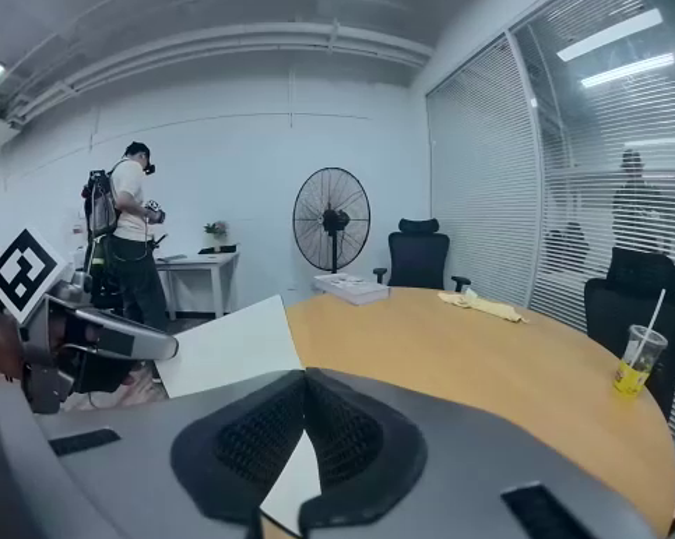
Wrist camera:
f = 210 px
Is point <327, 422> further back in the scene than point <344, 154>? No
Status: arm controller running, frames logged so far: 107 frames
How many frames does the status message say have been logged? 107 frames
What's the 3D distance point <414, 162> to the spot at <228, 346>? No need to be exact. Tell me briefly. 2.4 meters
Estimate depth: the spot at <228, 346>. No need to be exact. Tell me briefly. The spot at <228, 346> sits about 0.2 meters away.
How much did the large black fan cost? Can't tell from the photo.
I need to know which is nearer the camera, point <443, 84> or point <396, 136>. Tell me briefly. I'd say point <443, 84>.
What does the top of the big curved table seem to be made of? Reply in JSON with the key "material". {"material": "wood or wood-effect laminate"}
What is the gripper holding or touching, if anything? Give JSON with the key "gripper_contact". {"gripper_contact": "a white sheet that looks like paper"}
